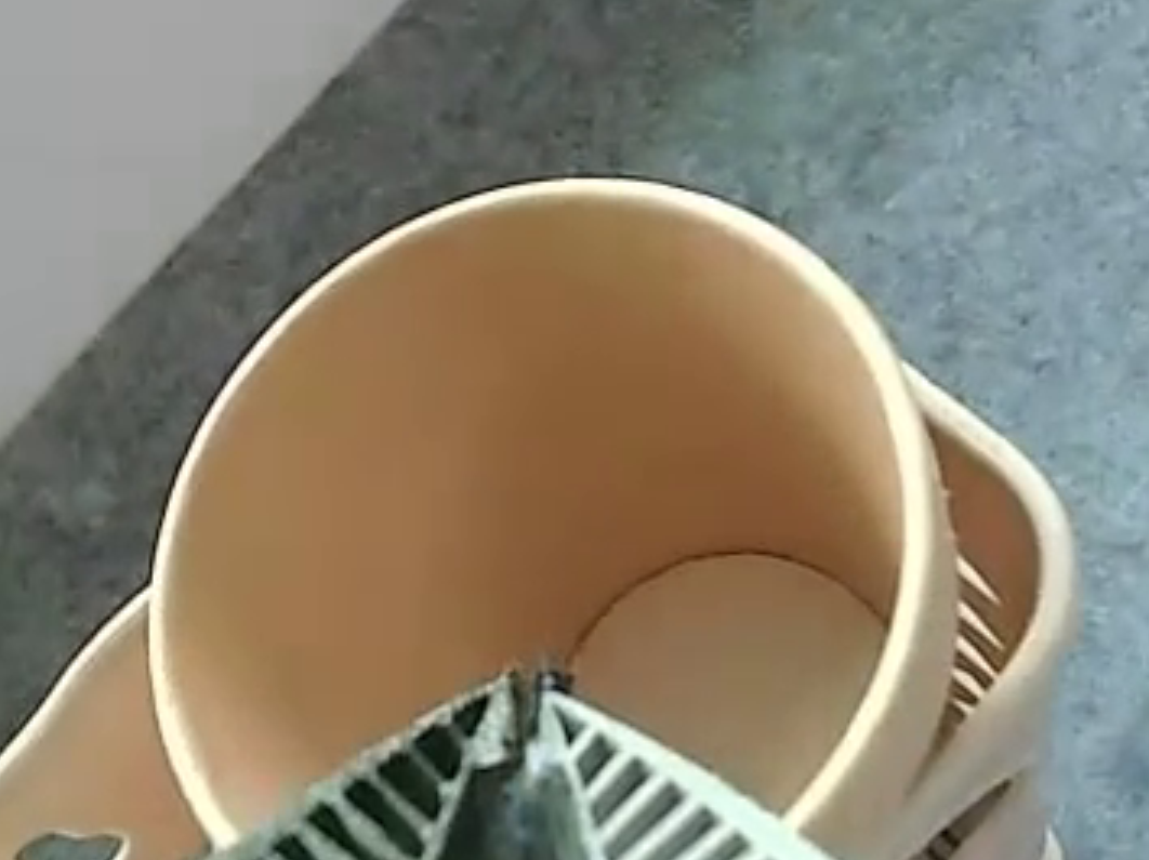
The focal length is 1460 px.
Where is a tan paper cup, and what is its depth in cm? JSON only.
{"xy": [494, 374], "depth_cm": 16.5}
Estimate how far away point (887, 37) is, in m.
0.371
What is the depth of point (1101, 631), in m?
0.291
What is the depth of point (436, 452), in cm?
17.0
